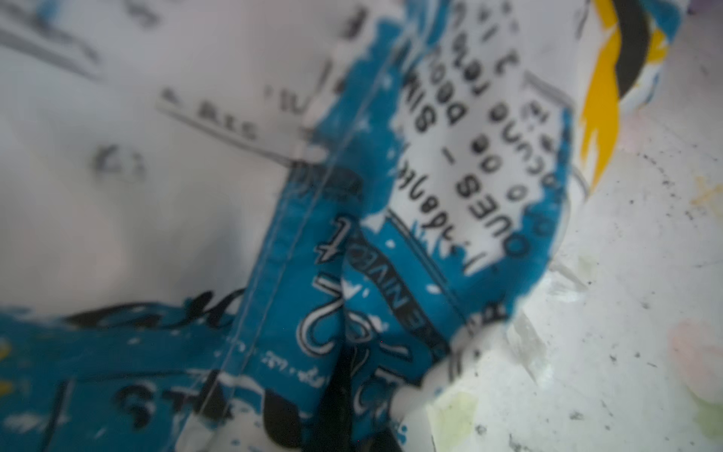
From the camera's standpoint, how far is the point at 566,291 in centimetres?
13.7

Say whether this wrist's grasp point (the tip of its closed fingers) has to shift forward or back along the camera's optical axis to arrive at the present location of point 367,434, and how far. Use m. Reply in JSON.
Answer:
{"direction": "back", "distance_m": 0.034}

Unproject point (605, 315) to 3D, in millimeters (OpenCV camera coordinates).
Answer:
(136, 49, 136)

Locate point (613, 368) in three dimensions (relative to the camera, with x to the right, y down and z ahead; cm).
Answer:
(13.7, 7.4, 13.3)

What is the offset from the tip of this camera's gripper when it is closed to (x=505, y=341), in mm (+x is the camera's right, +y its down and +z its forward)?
(79, 8, 36)

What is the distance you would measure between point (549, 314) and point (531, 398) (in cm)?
4.0

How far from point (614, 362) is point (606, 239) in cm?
6.0

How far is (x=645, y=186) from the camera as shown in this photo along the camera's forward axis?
0.150 meters

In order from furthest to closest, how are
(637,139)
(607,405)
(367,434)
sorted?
(637,139) > (607,405) > (367,434)

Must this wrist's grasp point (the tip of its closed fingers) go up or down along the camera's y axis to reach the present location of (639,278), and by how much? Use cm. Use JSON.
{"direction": "up", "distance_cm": 1.9}

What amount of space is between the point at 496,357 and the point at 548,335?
0.031m

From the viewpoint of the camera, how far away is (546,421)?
0.414 ft

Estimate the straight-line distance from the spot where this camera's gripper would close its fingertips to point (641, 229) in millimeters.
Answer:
180

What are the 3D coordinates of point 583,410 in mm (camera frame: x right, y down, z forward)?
(117, 91, 128)

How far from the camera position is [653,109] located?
0.158 m

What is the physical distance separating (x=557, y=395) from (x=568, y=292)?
0.160ft

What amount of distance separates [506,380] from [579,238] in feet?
0.274

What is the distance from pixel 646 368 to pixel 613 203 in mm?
83

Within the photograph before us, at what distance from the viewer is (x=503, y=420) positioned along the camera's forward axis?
12.4cm

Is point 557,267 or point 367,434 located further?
point 557,267

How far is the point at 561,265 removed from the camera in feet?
0.454

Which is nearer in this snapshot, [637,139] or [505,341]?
[505,341]

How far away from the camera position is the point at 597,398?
0.130 m

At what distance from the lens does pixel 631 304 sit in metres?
0.139

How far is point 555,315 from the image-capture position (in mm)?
134

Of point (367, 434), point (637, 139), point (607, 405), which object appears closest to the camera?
point (367, 434)
